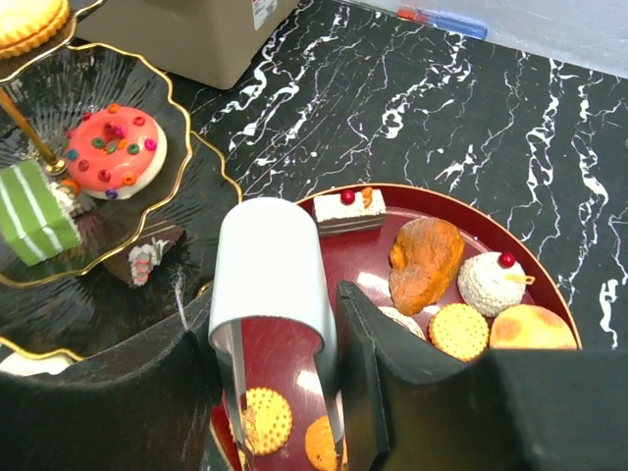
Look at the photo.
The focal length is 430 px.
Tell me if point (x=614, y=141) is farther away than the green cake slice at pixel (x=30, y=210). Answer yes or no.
yes

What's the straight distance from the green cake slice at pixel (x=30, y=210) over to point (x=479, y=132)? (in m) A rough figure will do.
0.43 m or so.

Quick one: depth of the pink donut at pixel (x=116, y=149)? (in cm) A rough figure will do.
Roughly 28 cm.

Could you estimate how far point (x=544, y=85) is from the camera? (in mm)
I'd say 508 mm.

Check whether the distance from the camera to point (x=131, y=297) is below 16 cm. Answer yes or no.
no

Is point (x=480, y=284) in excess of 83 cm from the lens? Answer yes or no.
no

